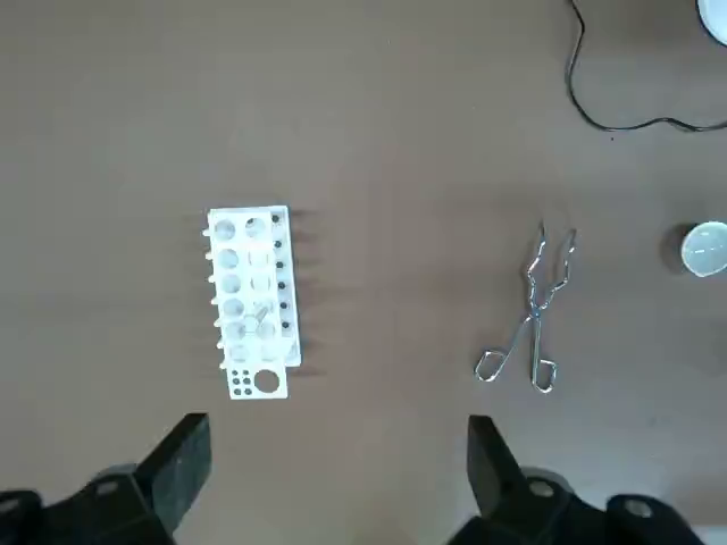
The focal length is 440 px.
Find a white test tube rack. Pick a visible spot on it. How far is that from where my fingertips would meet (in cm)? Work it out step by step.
Where the fingertips would meet: at (342, 421), depth ~ 15.6 cm
White test tube rack: at (252, 301), depth ~ 50.0 cm
Ahead = object depth - fingertip depth = 50.0 - 15.6 = 34.4 cm
Right of the fingertips ~ -12.0 cm
Down from the fingertips ~ -2.5 cm
Total distance = sqrt(ahead**2 + right**2 + down**2) = sqrt(34.4**2 + (-12.0)**2 + (-2.5)**2) = 36.5 cm
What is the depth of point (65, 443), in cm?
66.3
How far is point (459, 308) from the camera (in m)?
0.592
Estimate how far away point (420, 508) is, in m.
0.669
